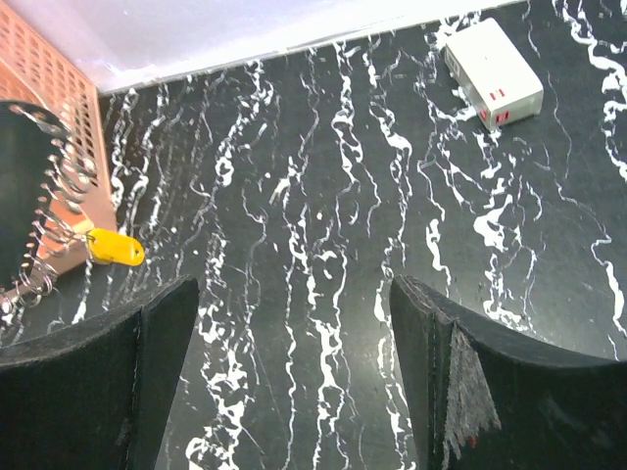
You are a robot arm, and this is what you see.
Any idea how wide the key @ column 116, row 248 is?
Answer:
4.0 cm.
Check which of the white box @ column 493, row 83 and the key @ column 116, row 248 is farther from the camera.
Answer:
The key.
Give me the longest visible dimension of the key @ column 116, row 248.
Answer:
7.0 cm.
